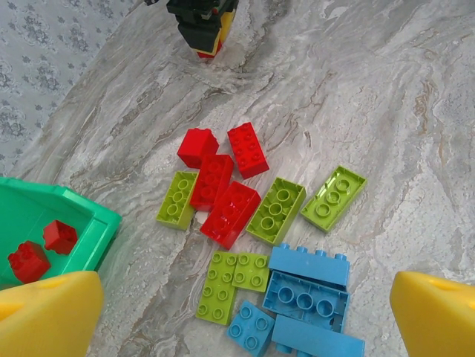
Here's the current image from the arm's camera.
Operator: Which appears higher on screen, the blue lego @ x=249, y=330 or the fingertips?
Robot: the fingertips
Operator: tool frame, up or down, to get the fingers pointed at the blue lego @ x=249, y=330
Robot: down
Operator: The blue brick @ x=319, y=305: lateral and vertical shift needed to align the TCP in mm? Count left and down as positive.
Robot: -60, +117
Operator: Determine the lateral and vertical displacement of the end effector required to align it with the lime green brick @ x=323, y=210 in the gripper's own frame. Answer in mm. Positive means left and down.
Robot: -76, +76
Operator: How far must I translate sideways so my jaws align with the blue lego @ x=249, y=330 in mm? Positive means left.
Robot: -5
